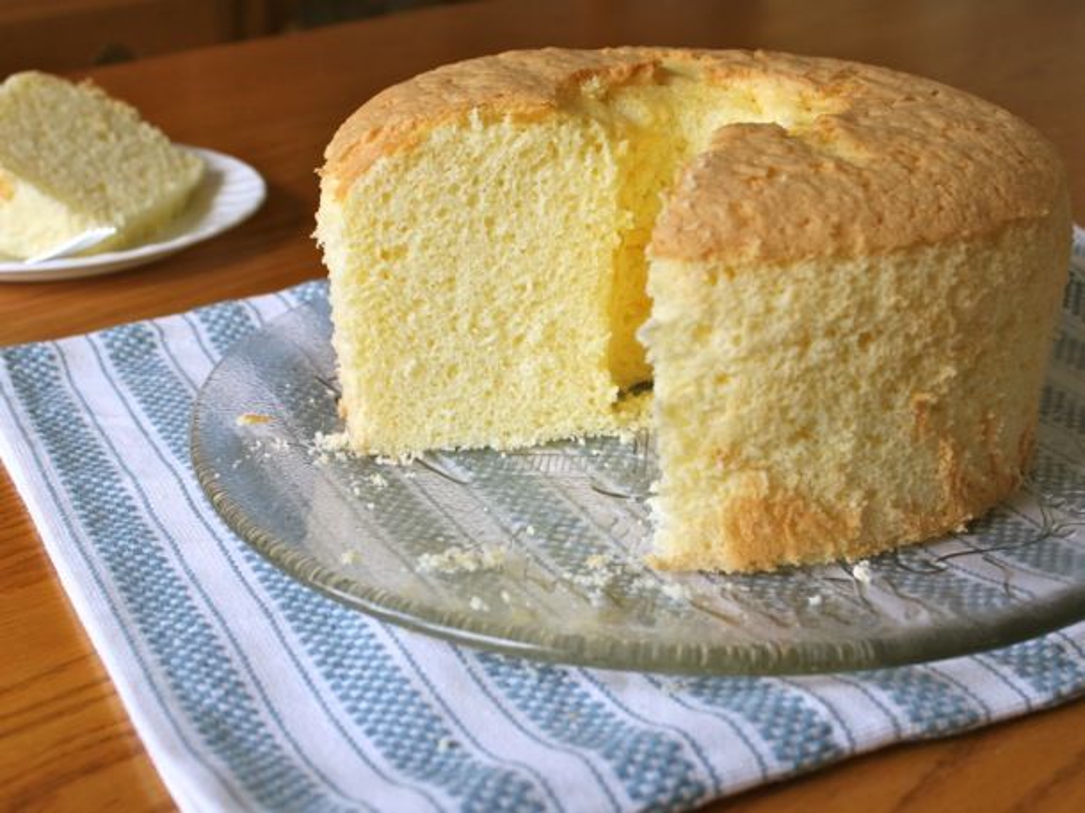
| the round sponge cake at column 707, row 283 estimated length (cm) | 21.0 |
